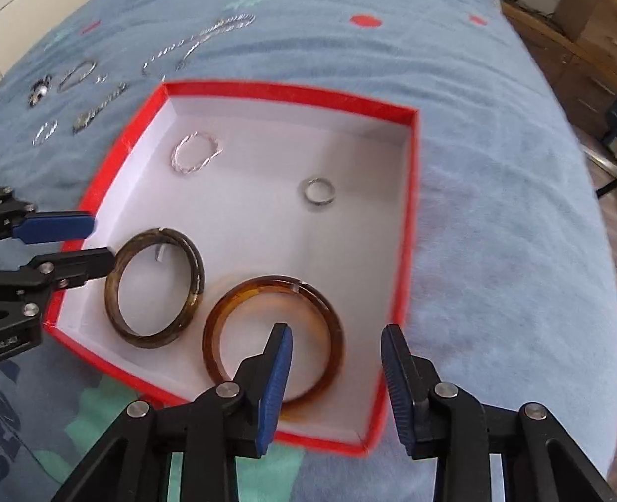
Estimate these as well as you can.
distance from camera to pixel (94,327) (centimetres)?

16.3

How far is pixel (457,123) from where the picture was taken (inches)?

9.2

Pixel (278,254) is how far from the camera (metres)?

0.183

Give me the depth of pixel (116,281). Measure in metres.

0.176

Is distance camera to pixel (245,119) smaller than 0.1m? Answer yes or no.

No.

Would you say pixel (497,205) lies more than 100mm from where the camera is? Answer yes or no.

Yes.

